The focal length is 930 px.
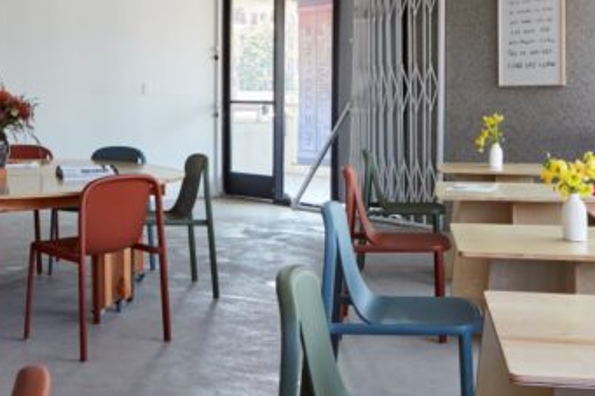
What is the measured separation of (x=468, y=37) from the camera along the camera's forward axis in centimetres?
734

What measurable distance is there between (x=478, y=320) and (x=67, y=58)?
6.56 m

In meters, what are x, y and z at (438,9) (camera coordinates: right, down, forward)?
(1.13, -1.52, 7.53)

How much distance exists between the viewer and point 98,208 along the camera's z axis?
158 inches

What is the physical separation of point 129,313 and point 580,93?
3.65 m

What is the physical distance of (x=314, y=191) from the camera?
9332mm

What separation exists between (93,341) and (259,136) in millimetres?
5542

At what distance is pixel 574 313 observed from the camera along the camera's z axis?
2131mm

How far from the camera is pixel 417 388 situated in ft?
12.4

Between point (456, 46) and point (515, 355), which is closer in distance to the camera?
point (515, 355)

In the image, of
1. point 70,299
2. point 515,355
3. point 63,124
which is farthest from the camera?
point 63,124

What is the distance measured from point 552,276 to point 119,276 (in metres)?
2.35

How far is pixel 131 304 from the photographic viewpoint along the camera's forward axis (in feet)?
16.5

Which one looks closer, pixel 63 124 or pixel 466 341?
pixel 466 341

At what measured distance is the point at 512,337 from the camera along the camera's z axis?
6.22ft

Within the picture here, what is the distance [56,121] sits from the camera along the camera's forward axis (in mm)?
8754

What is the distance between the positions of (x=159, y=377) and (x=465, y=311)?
4.41ft

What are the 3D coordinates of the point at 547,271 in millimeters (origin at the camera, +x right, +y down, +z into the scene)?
(907, 263, 3543)

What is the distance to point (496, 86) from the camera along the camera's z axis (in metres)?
7.21

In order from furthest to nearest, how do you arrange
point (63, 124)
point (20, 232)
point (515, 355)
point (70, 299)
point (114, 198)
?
point (63, 124) → point (20, 232) → point (70, 299) → point (114, 198) → point (515, 355)

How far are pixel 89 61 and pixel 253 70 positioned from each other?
5.73 ft

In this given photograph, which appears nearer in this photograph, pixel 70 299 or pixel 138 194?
pixel 138 194

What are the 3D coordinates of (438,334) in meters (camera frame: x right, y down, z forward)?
(0.43, 0.41, 2.94)
